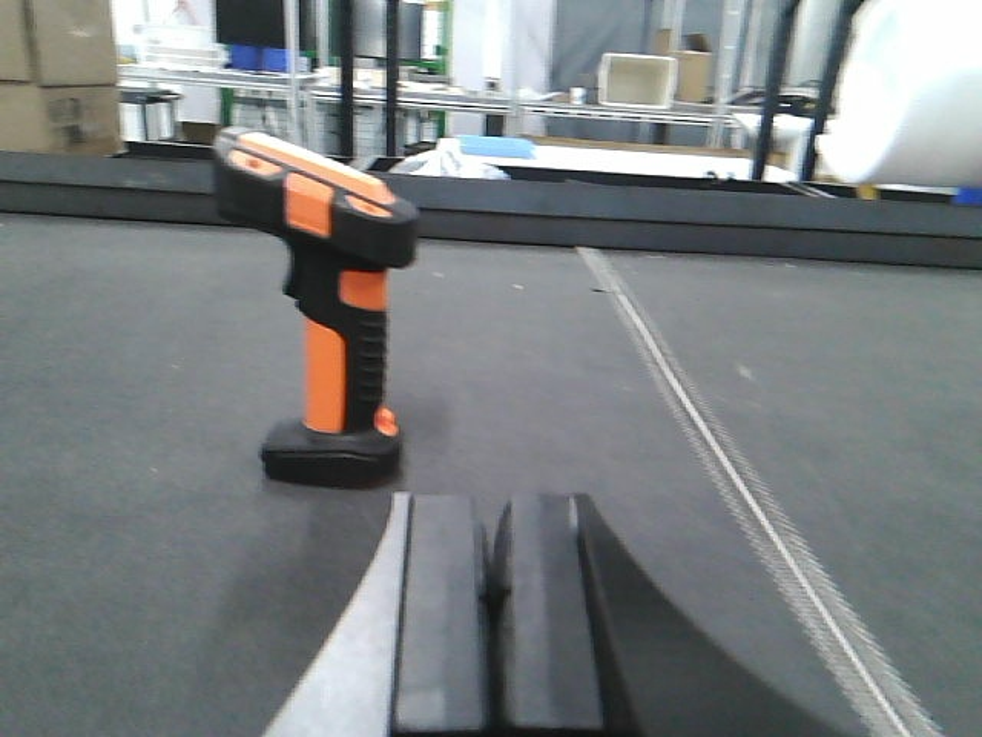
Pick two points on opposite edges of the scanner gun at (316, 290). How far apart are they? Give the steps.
Actual size ≈ 18.0 cm
Edges: (316, 154), (316, 484)
Size in the image = 484 - 154 = 330 px
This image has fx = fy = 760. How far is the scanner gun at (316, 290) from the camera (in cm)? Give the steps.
Depth = focal length · actual size / size in the image = 760 · 18.0 / 330 = 41.5 cm
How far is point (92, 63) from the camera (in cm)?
110.1
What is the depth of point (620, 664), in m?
0.08
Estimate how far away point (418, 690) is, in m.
0.08
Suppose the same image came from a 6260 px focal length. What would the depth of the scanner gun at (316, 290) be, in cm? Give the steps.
Depth = focal length · actual size / size in the image = 6260 · 18.0 / 330 = 341.5 cm
